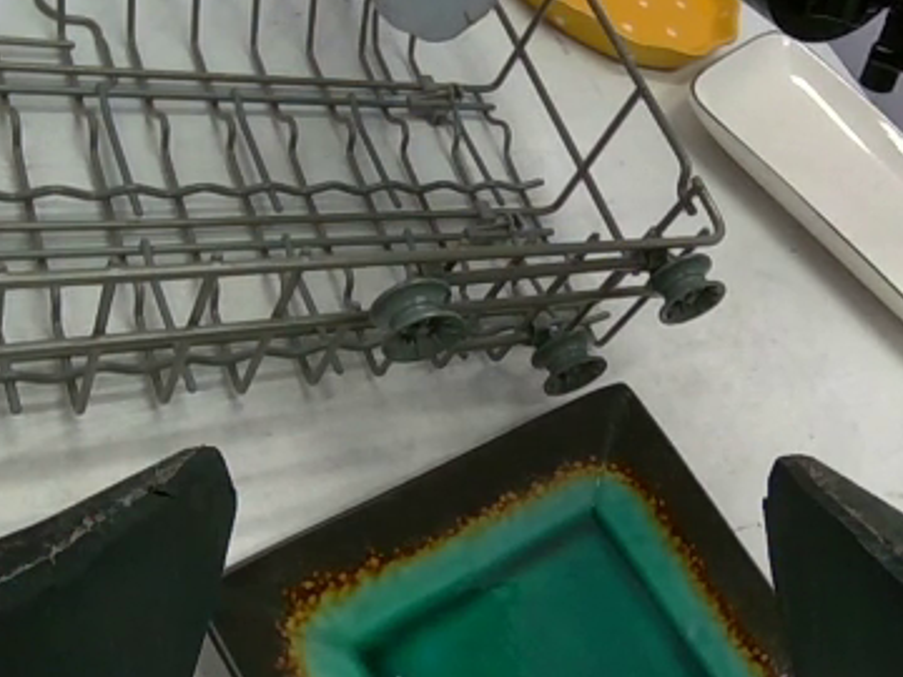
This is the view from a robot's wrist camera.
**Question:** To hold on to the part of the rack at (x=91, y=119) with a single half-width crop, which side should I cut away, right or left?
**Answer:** Right.

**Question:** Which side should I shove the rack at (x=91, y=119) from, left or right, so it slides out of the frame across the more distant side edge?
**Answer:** Left.

